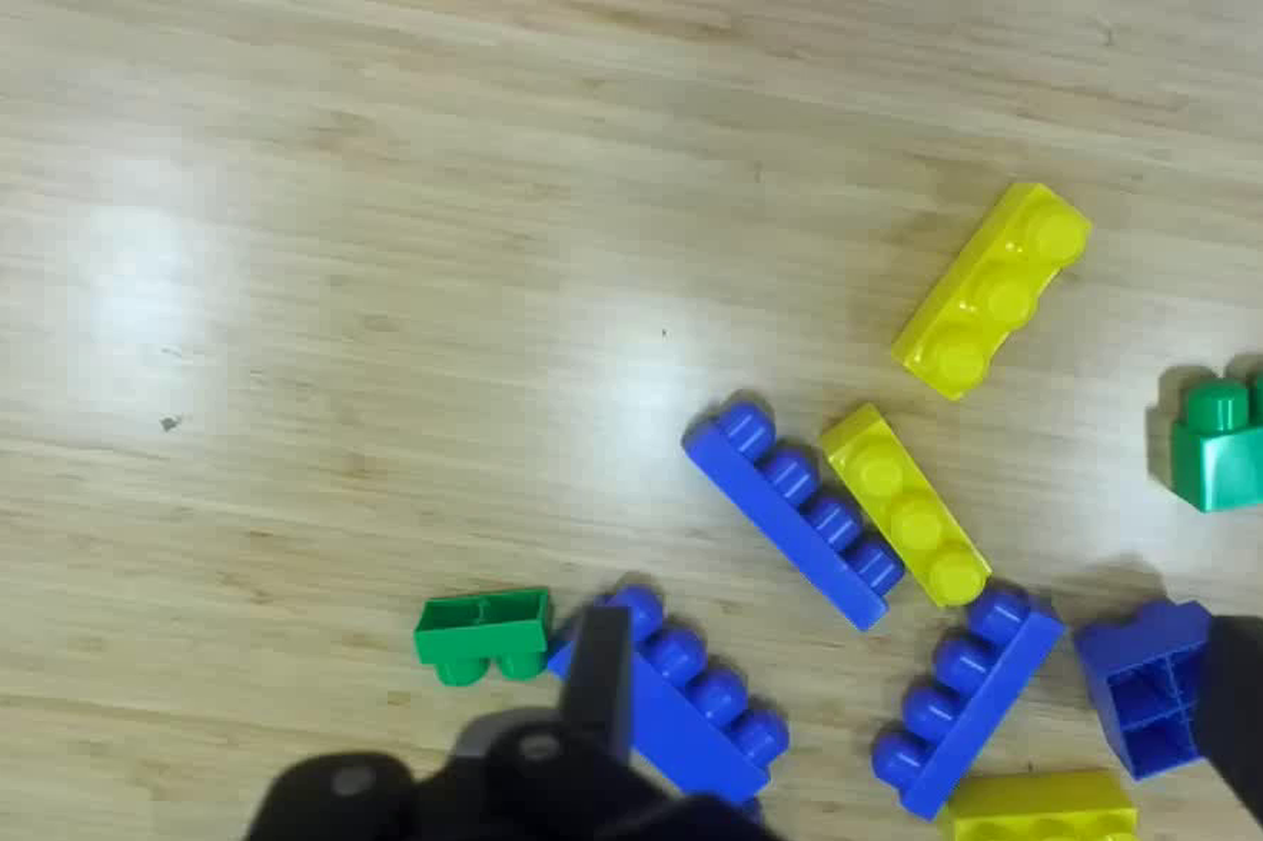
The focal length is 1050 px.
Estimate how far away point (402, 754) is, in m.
0.576
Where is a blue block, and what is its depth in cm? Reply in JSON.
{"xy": [1134, 690], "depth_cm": 52.8}
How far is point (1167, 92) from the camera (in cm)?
46.7
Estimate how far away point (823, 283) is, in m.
0.493
